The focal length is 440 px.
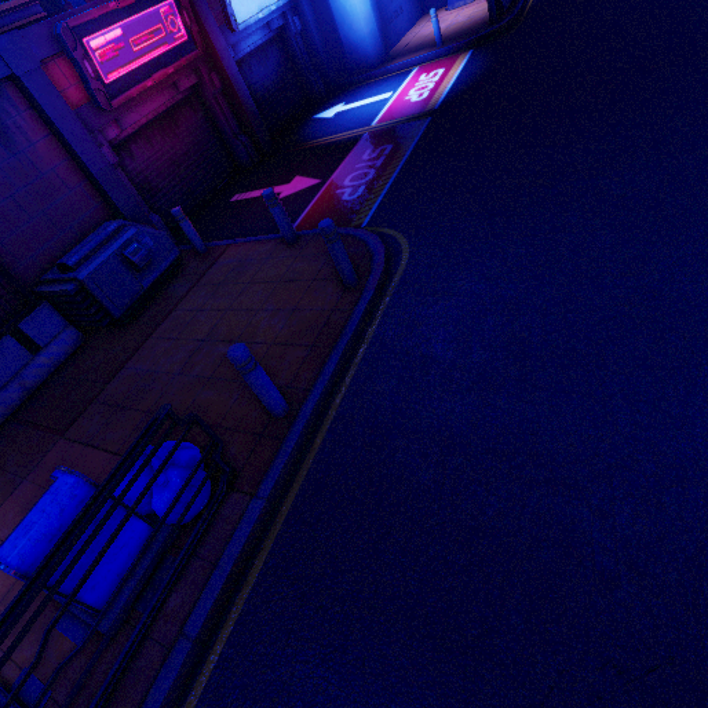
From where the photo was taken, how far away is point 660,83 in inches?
307

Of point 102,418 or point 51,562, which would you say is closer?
point 51,562

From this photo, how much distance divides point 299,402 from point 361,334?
136 cm

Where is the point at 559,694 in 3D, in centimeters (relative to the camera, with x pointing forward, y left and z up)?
(294, -127, -212)

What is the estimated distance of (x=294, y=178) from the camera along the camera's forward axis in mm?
11062

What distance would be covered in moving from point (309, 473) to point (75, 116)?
28.2 ft

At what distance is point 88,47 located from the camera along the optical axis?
815 centimetres

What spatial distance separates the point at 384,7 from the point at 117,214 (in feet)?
43.9

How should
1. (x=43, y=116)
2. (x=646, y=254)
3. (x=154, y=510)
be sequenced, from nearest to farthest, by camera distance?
(x=154, y=510) < (x=646, y=254) < (x=43, y=116)

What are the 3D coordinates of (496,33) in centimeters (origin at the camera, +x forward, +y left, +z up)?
(1345, -438, 993)

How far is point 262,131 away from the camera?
12871 mm

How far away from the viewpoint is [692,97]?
7136 millimetres

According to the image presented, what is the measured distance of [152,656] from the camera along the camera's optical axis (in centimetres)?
373

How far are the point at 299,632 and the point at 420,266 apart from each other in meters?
4.79

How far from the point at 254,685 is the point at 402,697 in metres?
1.19

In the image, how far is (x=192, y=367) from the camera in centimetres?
645

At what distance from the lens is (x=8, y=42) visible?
7151mm

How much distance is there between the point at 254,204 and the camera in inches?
425

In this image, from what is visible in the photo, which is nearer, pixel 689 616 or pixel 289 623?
pixel 689 616

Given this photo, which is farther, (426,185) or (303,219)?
(303,219)

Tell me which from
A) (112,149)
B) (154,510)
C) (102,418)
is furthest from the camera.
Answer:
(112,149)

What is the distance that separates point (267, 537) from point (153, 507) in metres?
1.19

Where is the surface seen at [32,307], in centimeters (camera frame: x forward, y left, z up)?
(766, 587, 85)
